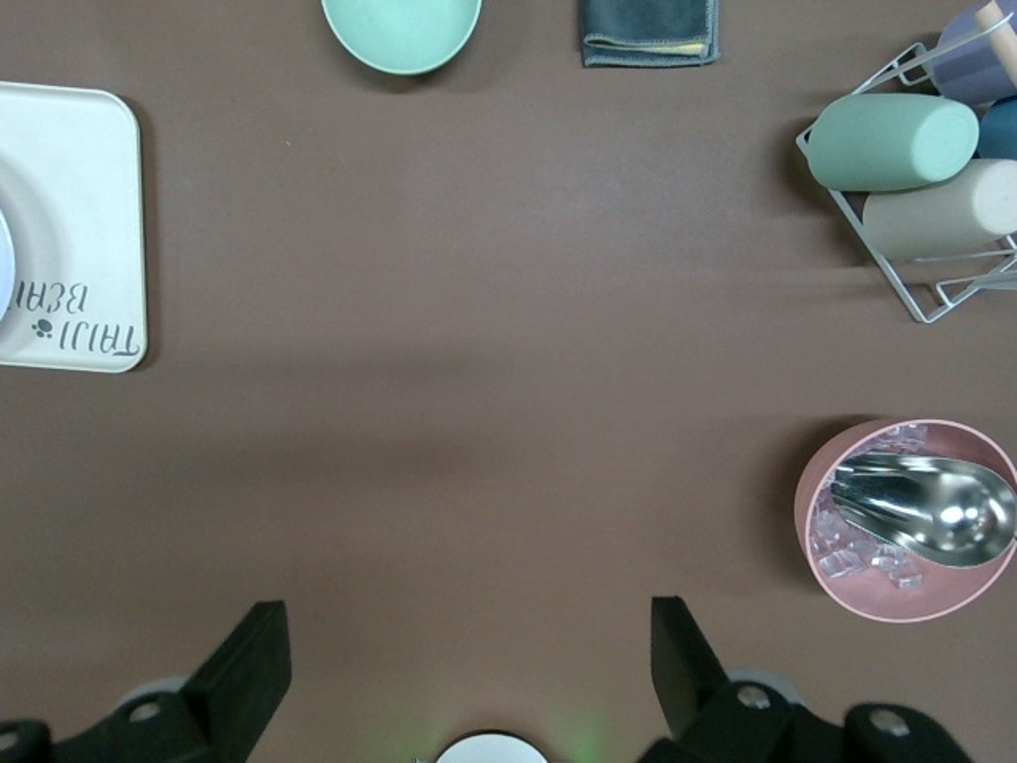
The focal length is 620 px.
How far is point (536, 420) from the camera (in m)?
0.632
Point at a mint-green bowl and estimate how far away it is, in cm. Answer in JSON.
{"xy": [398, 35], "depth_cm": 55.3}
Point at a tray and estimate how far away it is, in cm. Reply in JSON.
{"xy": [69, 139], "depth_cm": 57.8}
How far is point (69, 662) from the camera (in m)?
0.685
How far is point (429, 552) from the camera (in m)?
0.661
